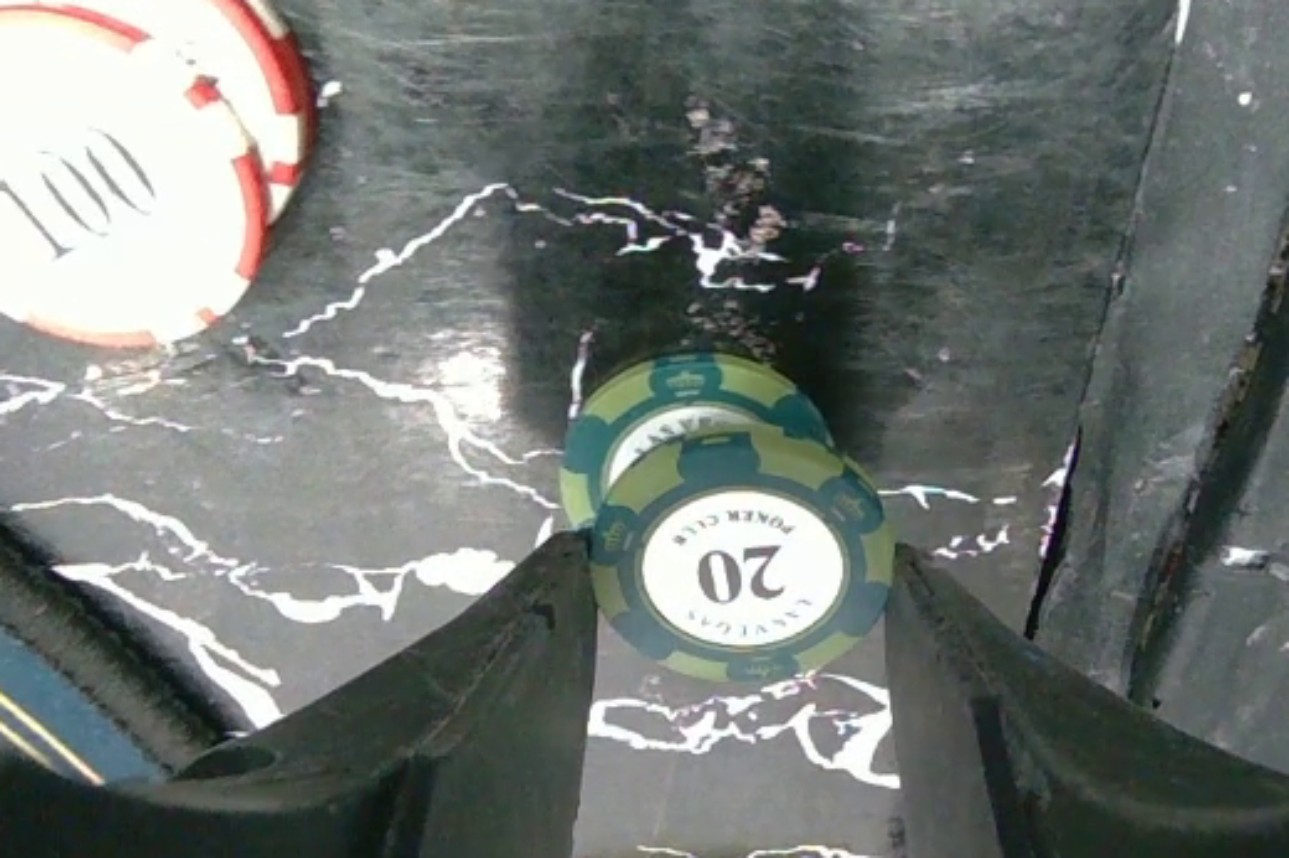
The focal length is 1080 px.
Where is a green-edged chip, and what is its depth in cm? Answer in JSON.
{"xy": [692, 393], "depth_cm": 14.3}
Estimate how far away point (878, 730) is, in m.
0.190
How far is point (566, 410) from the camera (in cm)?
15.1
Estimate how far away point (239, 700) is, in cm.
17.7
